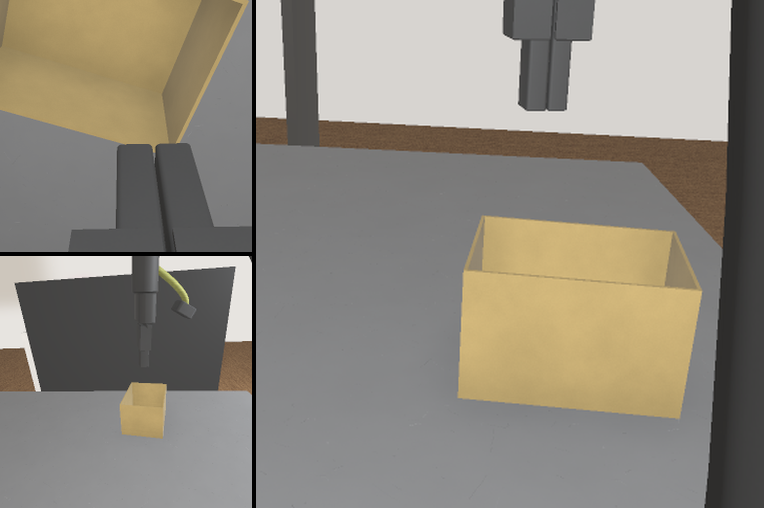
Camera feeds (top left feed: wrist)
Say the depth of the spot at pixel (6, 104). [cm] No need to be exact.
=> 23
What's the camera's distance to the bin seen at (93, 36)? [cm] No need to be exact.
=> 29
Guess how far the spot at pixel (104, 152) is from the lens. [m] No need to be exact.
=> 0.36
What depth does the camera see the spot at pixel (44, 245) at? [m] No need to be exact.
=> 0.43
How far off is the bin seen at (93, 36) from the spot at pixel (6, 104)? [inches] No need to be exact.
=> 4
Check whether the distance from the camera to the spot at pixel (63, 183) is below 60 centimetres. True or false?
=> true
